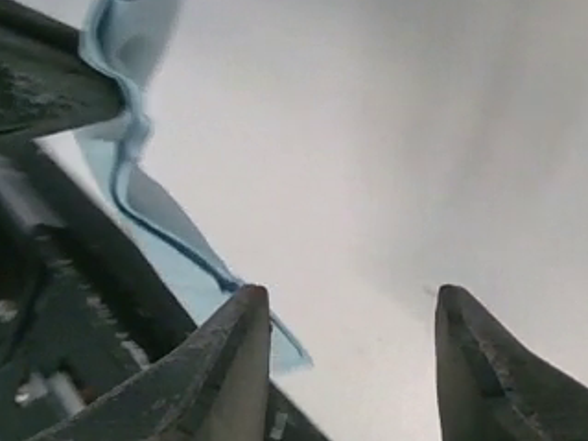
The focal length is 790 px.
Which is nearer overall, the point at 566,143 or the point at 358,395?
the point at 566,143

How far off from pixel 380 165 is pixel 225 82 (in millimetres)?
115

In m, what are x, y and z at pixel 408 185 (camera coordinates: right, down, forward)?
(0.042, -0.013, 0.286)

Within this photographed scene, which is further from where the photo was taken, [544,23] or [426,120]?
[426,120]

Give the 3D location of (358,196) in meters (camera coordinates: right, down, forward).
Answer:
(0.025, -0.009, 0.305)

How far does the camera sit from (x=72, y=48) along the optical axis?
0.177 m

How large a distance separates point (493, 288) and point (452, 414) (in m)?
0.144

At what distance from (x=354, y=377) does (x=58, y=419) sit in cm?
20.9

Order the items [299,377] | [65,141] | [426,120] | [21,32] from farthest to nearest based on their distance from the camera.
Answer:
1. [65,141]
2. [299,377]
3. [426,120]
4. [21,32]

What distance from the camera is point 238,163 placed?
364 mm

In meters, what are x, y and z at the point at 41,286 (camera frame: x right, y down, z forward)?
(-0.146, 0.038, 0.475)

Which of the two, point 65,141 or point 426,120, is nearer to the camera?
point 426,120

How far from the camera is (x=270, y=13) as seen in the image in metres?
0.366

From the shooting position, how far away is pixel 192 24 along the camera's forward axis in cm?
41.2

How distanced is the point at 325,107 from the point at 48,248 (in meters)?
0.228

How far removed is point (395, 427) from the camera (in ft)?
0.895

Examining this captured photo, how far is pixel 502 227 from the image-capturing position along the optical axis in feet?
0.831

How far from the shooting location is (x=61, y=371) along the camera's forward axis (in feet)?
1.459

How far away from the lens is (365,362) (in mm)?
288

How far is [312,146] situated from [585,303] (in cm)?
13.9

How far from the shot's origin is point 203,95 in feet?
1.293

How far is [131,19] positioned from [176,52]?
25.7 centimetres

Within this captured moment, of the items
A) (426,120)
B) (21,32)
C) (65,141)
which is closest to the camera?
(21,32)
